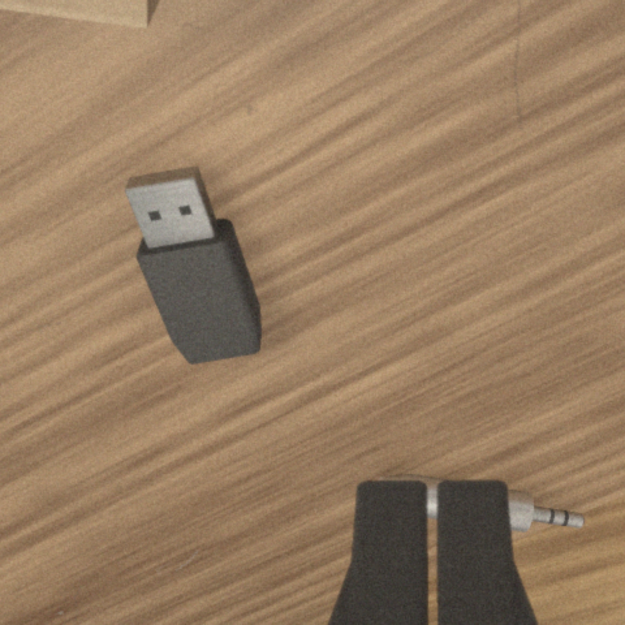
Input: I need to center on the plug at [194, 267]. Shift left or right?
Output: Left!
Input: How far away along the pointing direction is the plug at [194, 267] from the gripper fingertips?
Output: The plug at [194, 267]: 6 cm.
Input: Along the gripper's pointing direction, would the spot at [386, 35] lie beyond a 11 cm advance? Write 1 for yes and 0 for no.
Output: 0
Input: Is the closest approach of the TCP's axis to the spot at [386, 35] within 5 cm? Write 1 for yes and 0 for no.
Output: 1
